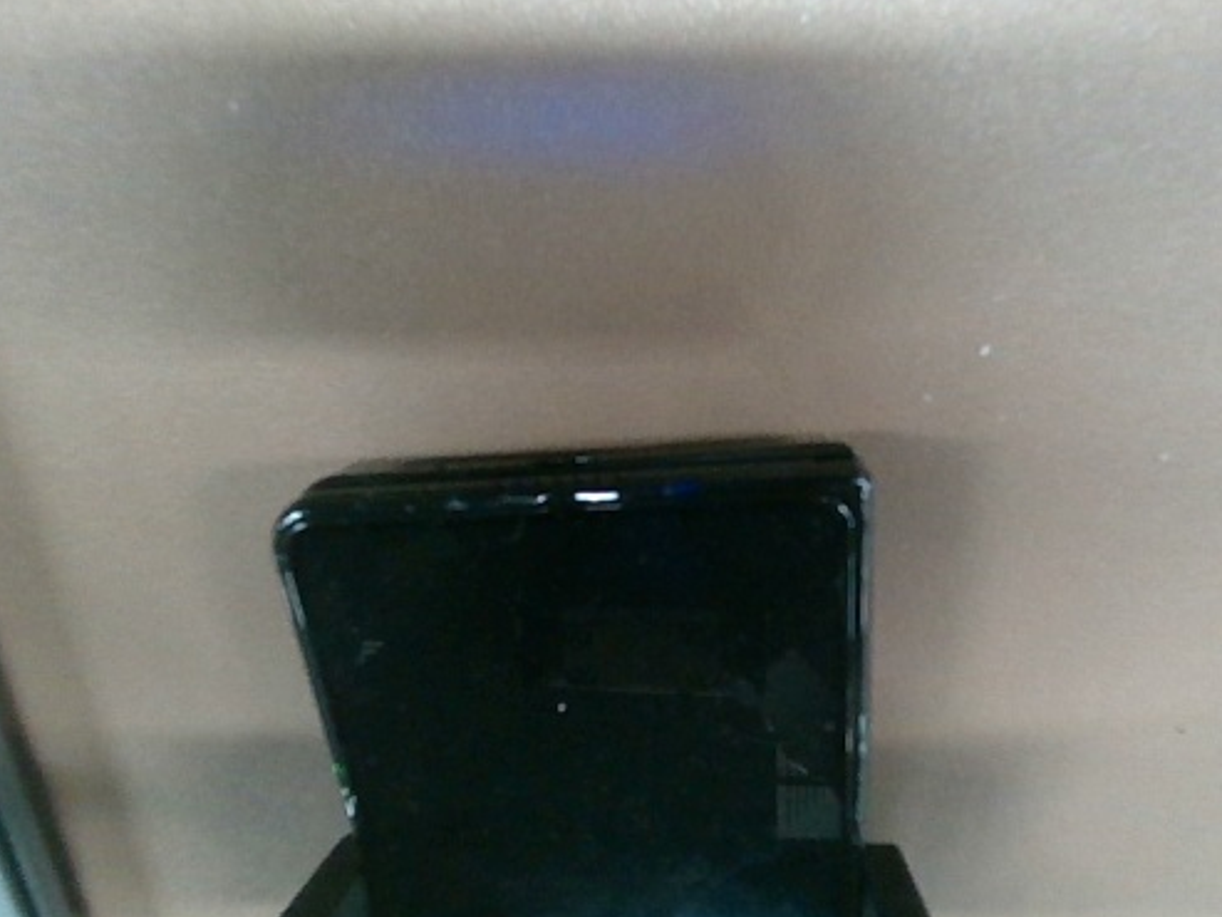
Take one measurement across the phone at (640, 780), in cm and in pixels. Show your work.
True size ≈ 7.1 cm
Edges: (340, 780), (861, 780)
Size in the image = 861 - 340 = 521 px
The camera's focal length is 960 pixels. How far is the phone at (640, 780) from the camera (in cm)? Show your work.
Distance from the camera = focal length · true size / size in the image = 960 · 7.1 / 521 = 13.1 cm
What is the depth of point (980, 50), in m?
0.10
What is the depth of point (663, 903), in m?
0.14
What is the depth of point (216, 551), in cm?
12.6
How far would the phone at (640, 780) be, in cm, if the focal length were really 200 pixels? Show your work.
Distance from the camera = focal length · true size / size in the image = 200 · 7.1 / 521 = 2.7 cm
